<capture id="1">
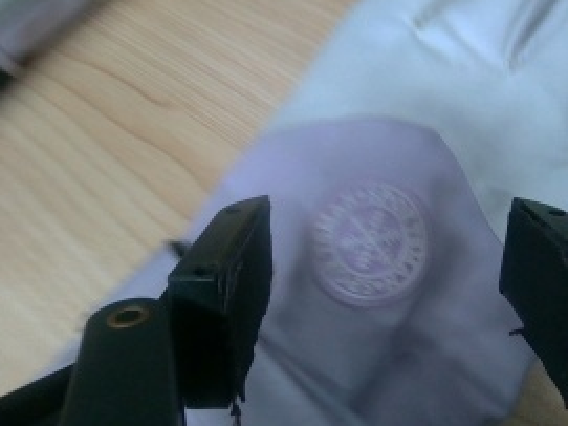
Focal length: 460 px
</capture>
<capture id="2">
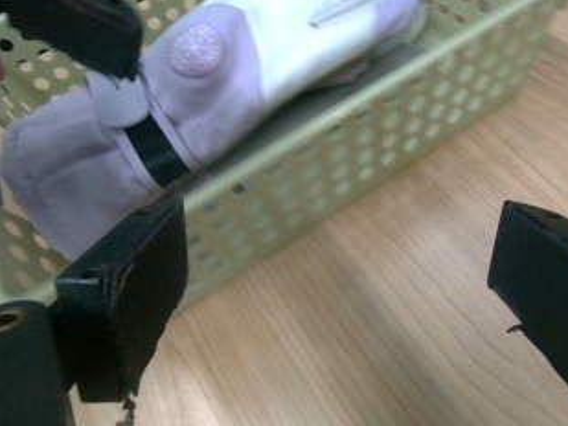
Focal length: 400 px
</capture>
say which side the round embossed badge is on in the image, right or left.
left
